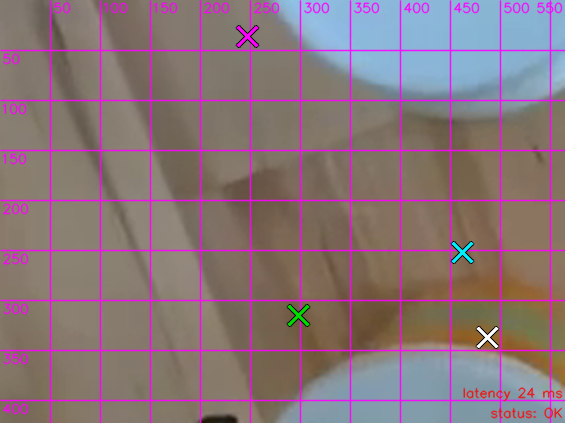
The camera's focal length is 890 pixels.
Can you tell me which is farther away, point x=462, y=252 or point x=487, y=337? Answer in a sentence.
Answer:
Point x=462, y=252 is further.
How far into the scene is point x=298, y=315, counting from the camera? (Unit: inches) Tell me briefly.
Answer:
Close to 6.6 inches.
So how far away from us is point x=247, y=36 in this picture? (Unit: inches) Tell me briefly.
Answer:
About 6.5 inches from the camera.
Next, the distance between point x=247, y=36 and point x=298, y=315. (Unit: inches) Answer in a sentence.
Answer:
It comes to 2.0 inches.
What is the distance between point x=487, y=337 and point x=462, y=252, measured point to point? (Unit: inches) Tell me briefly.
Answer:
Straight line: 1.6 inches.
